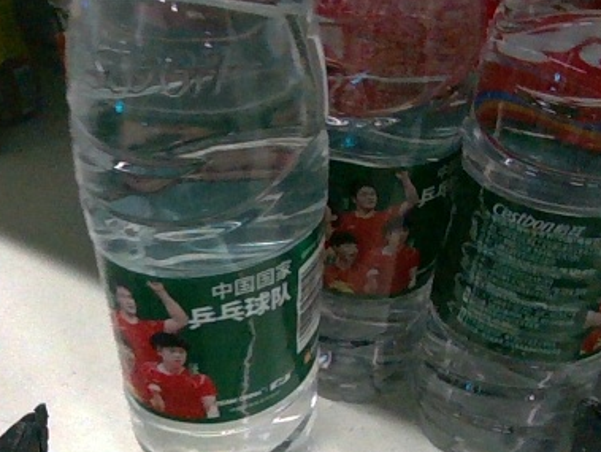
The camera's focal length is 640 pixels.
Q: How far back from the lens is the surface at (457, 295), in centimetres? A rough figure will do.
A: approx. 21 centimeters
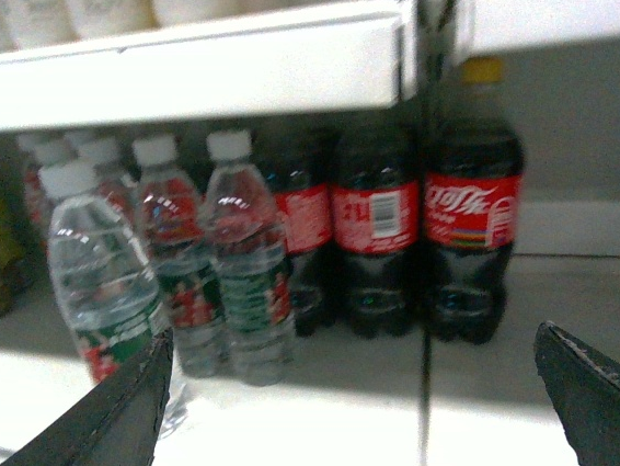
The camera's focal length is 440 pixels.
Q: How far back from the lens is the surface at (92, 314), in centimetres? A rough figure will do.
A: approx. 29 centimeters
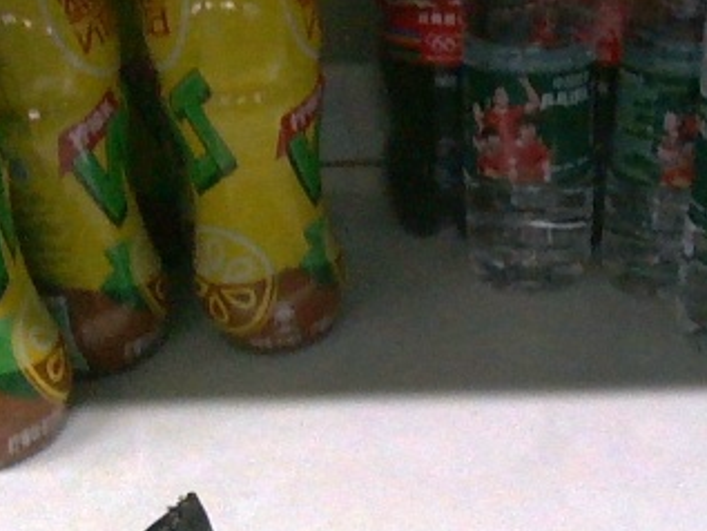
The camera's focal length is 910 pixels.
Q: How far back from the lens is the surface at (121, 242), in centimetres? A rough figure will do.
A: approx. 39 centimeters
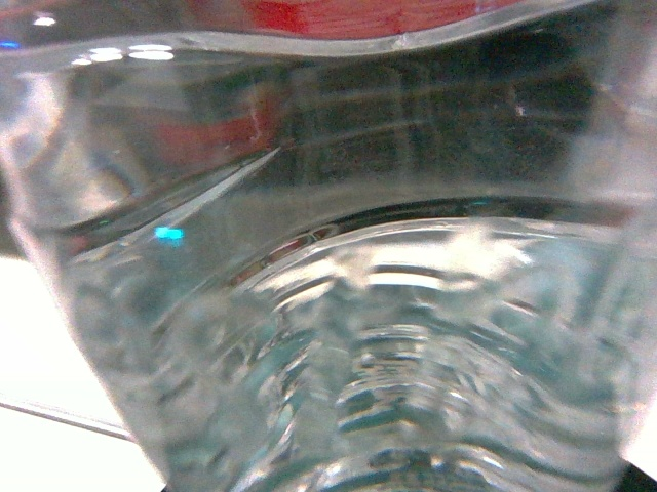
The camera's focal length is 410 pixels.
Q: How far back from the lens is the surface at (37, 405), in centimetres? A rough figure will do.
A: approx. 25 centimeters
